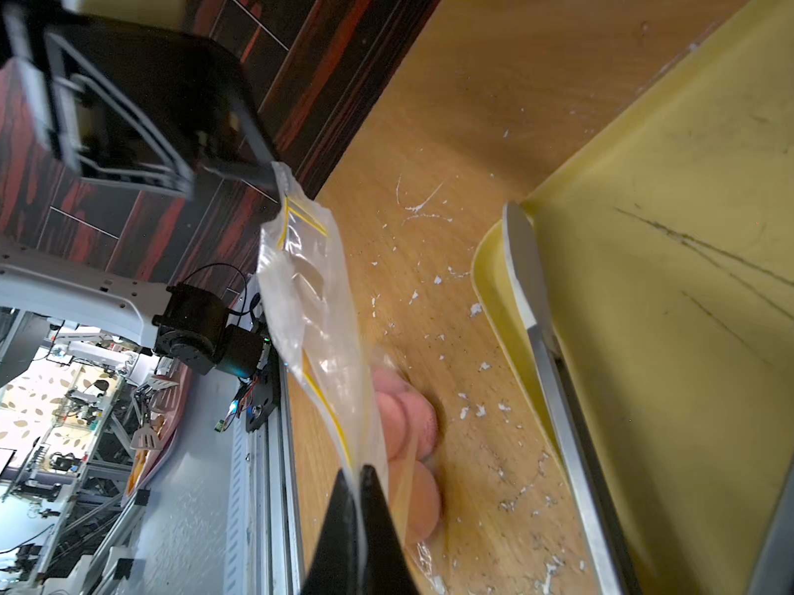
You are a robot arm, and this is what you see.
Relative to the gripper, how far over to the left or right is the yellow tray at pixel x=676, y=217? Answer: 153 mm to the right
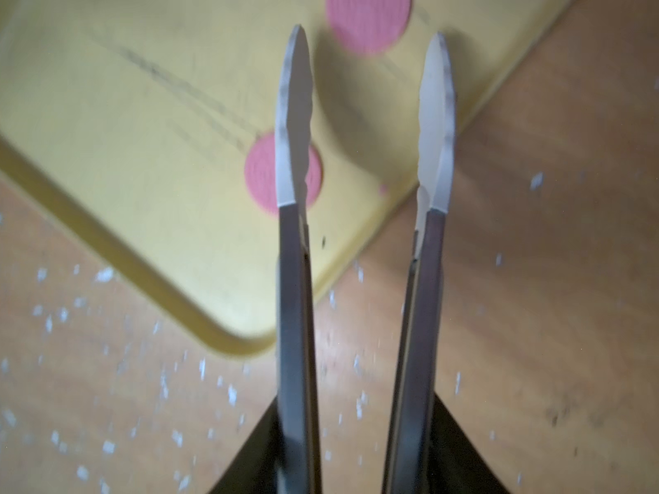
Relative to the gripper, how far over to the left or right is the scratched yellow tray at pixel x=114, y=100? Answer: 130 mm to the left
